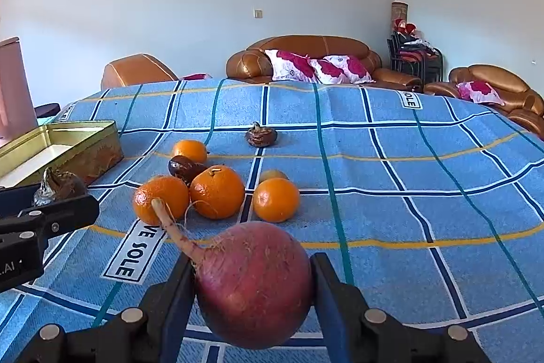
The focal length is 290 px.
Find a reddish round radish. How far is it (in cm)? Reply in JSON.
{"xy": [254, 280], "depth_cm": 9.2}
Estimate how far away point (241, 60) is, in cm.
251.9
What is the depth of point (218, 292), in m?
0.09
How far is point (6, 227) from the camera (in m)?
0.09
